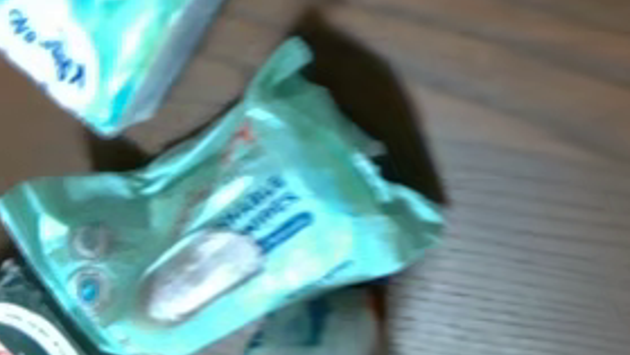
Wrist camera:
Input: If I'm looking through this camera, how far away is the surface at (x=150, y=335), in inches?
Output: 8.7 in
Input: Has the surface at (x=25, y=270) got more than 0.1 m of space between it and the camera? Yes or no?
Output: Yes
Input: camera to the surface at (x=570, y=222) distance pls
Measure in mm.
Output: 212 mm
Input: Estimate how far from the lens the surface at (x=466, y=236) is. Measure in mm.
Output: 222 mm
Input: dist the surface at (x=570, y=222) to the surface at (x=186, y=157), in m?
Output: 0.117 m
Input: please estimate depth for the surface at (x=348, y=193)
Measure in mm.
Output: 195 mm
